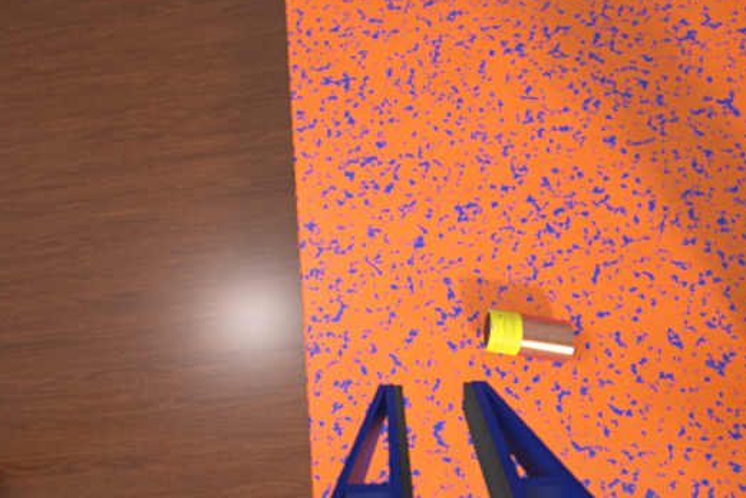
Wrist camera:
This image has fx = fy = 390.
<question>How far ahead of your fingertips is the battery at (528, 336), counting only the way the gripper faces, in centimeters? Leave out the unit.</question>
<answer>19.0</answer>
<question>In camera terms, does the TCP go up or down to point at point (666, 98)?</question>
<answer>up</answer>
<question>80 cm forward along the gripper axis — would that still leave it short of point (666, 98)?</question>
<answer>no</answer>
